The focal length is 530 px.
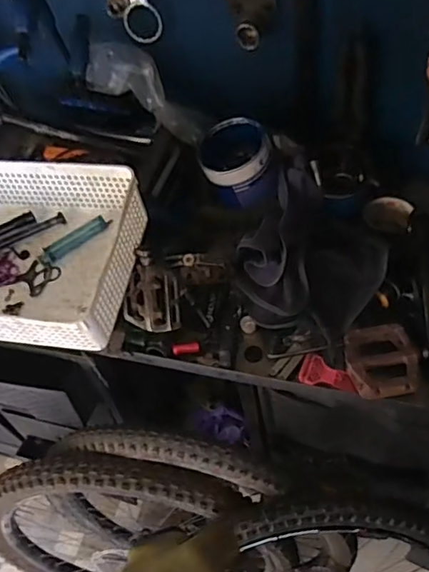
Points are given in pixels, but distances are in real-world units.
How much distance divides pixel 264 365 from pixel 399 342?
0.624ft

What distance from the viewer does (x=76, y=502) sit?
46.53 inches

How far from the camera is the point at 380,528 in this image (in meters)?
0.81

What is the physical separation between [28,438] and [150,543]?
0.97 meters

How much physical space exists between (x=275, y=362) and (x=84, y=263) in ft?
0.99

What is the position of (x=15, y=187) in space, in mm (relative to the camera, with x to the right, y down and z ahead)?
(-284, -129, 840)

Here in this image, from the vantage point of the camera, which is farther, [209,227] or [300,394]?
[209,227]

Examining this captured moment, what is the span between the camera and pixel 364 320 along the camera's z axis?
770mm

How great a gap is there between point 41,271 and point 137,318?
5.68 inches

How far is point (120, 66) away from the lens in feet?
2.78

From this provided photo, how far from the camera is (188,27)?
2.699 feet

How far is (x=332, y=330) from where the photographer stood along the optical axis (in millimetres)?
732

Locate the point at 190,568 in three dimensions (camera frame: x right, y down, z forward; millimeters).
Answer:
(-20, 238, 411)

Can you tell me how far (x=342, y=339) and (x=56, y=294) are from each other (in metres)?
0.40

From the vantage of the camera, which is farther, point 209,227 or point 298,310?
point 209,227

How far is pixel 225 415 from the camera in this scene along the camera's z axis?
124.8 cm

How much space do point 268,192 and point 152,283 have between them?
0.23 meters

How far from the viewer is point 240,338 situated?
775 millimetres

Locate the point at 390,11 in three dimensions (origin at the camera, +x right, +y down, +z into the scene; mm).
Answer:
(231, -340, 743)

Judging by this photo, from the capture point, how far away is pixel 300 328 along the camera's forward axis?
0.76 meters

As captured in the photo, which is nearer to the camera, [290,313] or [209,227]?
[290,313]
